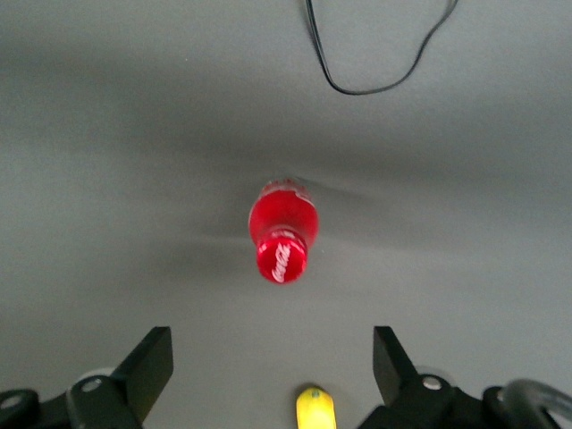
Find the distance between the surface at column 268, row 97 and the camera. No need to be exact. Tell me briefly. Around 338 mm.
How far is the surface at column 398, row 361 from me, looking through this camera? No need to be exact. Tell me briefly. 110 mm from the camera.
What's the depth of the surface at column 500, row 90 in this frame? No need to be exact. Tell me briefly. Roughly 339 mm.
